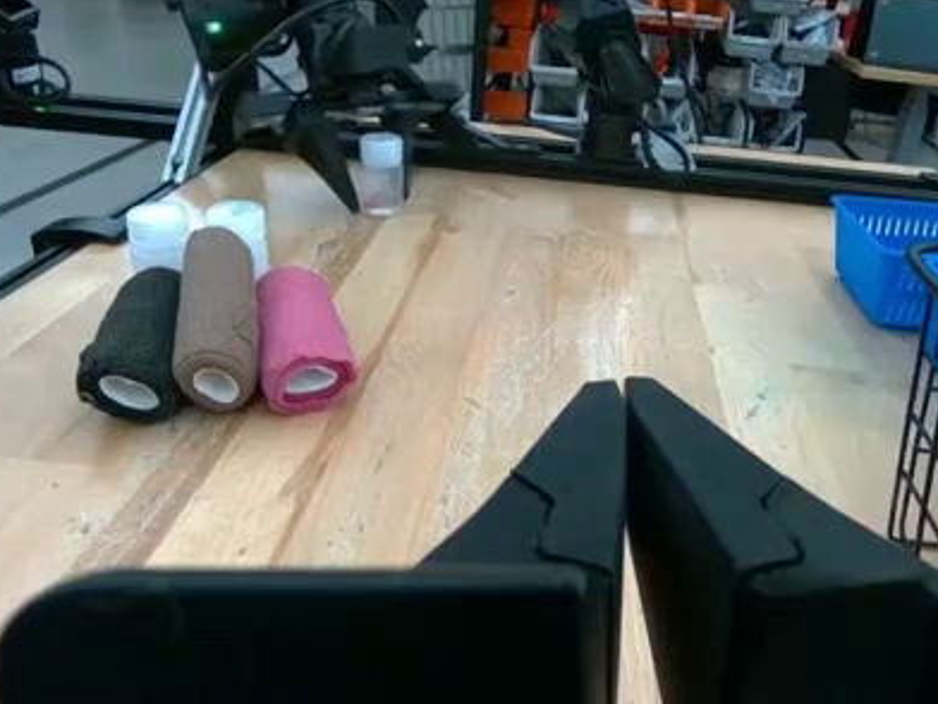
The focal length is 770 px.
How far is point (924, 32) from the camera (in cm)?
210.7
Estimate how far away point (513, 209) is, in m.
0.660
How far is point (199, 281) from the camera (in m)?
0.390
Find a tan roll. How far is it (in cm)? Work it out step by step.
Pixel: (216, 312)
Opposite edges: (178, 318), (257, 318)
Size in the image = 257 - 178 = 79 px
Physical size ≈ 3.6 cm
Distance from the camera = focal length · physical size / size in the image = 770 · 3.6 / 79 = 35.1 cm
